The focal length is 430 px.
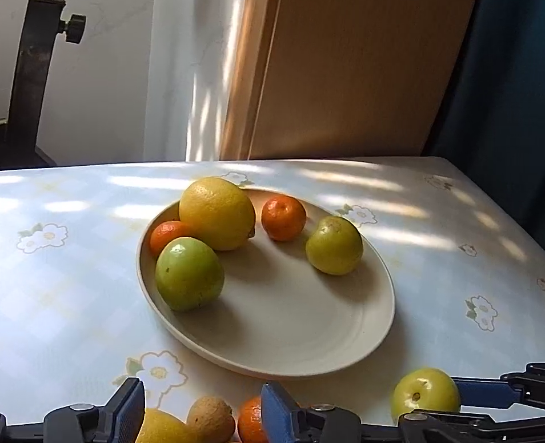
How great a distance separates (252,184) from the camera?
17.71 inches

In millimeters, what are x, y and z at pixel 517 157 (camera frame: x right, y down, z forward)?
(390, -114, 592)

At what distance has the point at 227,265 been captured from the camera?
1.093ft

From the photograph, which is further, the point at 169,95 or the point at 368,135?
the point at 169,95

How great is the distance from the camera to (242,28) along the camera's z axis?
0.481 meters

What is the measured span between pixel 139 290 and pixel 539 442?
27.4 cm

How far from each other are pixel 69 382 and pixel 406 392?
0.210 meters

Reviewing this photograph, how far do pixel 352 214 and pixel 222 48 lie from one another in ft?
0.994

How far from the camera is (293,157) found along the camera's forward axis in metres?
0.569

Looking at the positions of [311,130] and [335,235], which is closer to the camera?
[335,235]

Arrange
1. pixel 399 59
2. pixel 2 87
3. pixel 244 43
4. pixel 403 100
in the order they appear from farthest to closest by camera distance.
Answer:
pixel 2 87 > pixel 403 100 > pixel 399 59 > pixel 244 43

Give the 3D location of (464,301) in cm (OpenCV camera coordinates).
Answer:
(18.7, 6.9, 37.7)

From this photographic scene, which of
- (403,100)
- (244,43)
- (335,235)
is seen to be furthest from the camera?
(403,100)

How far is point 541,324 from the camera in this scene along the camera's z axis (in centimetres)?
38.0

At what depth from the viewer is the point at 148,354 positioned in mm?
256

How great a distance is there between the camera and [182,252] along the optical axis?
270mm

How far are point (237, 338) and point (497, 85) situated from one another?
0.569 meters

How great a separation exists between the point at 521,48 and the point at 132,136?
922 mm

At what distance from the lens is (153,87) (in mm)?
961

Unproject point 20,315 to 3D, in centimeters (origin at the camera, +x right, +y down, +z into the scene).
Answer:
(-17.2, 6.1, 25.1)

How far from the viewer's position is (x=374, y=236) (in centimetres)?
42.3

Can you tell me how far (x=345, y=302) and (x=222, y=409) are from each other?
0.149 metres

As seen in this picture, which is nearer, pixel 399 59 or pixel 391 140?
pixel 399 59
